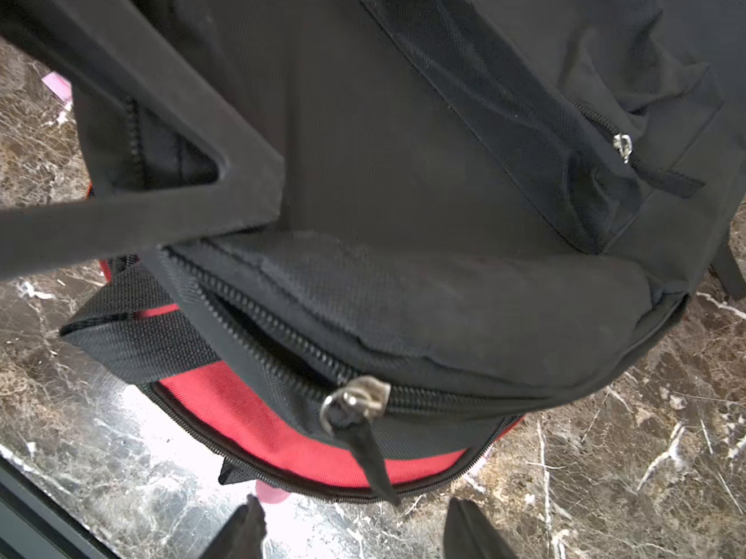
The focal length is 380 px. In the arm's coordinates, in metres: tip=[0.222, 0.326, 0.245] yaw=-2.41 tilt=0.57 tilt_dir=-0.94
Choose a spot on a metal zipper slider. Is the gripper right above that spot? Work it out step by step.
Metal zipper slider: pixel (623, 142)
Where the gripper would land: (337, 400)
Offset right in the picture ≈ 0.147 m
Offset up in the picture ≈ 0.145 m
Picture right, in the arm's axes = (cos(yaw), sin(yaw)) = (cos(-2.41), sin(-2.41)) = (-0.744, -0.668)
Picture up, in the arm's axes = (-sin(yaw), cos(yaw)) = (0.668, -0.744)
Move = offset right × picture right + offset up × picture up = 0.147 × (-0.744, -0.668) + 0.145 × (0.668, -0.744) = (-0.013, -0.206) m
Target = tip + move = (0.222, 0.326) + (-0.013, -0.206) = (0.209, 0.120) m
Length of the move = √((-0.013)² + (-0.206)²) = 0.206 m
Lined up (within 0.02 m)? 0.206 ≥ 0.02, so no
